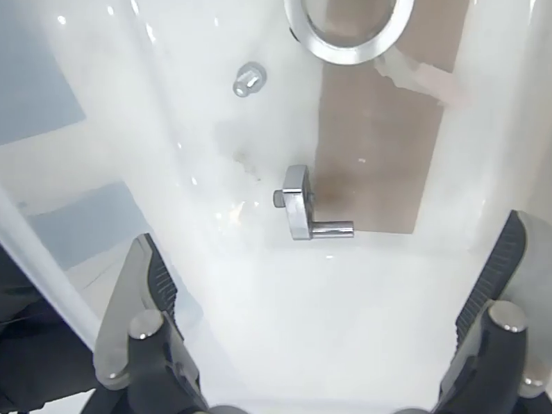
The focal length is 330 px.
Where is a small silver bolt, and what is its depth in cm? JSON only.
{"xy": [252, 76], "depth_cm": 15.5}
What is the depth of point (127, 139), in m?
0.178
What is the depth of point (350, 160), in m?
0.182
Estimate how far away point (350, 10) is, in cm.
13.8
